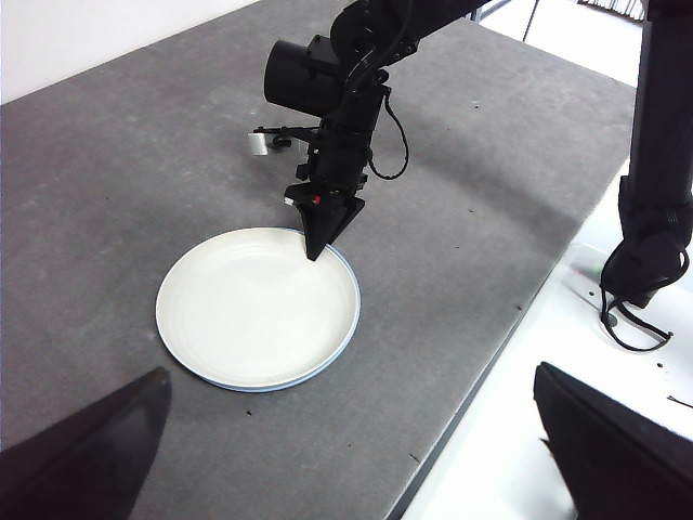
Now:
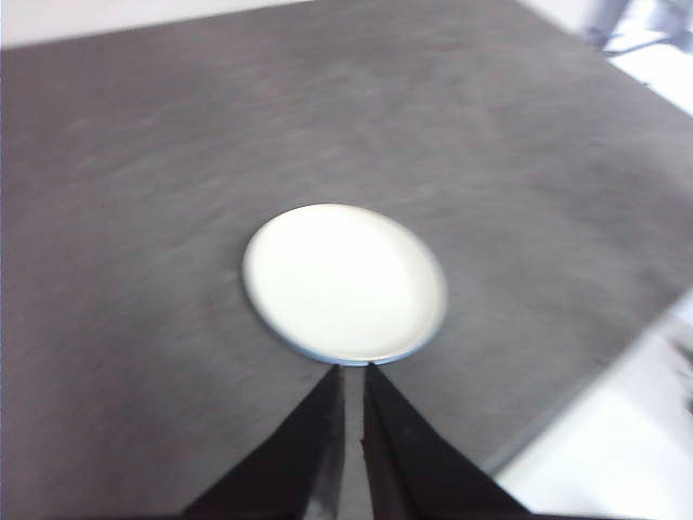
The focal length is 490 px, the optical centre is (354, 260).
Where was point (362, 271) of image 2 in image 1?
[281, 292]
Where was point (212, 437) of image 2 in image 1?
[169, 498]
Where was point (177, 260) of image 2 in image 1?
[92, 335]
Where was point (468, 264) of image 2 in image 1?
[381, 256]
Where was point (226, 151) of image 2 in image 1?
[118, 210]
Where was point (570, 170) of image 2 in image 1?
[455, 141]
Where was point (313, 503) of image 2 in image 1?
on the gripper
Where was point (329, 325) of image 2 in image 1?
[261, 354]
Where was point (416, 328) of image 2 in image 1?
[345, 332]
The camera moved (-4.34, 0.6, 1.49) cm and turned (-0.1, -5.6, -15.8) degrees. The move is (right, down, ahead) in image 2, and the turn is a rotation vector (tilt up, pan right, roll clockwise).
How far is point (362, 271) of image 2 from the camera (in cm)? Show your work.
Match in image 1: (281, 292)
Lens distortion: small
With the camera's turn undone = (281, 292) rotated by (0.1, 5.6, 15.8) degrees = (323, 276)
Disparity in x = 323 - 362 = -39 px
Pixels from centre = 323 - 354 = -31 px
Depth = (focal length · move right - pixels from centre · move ahead) / disparity = (490 · (-4.34) - (-31) · 1.49) / (-39) = (-2126.6 - (-46.19)) / (-39) = -2080.41 / (-39) = 53.3 cm
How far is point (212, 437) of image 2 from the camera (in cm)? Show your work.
Match in image 1: (169, 498)
Lens distortion: small
With the camera's turn undone = (169, 498) rotated by (0.1, 5.6, 15.8) degrees = (167, 438)
Disparity in x = 167 - 212 = -45 px
Pixels from centre = 167 - 354 = -187 px
Depth = (focal length · move right - pixels from centre · move ahead) / disparity = (490 · (-4.34) - (-187) · 1.49) / (-45) = (-2126.6 - (-278.63)) / (-45) = -1847.97 / (-45) = 41.1 cm
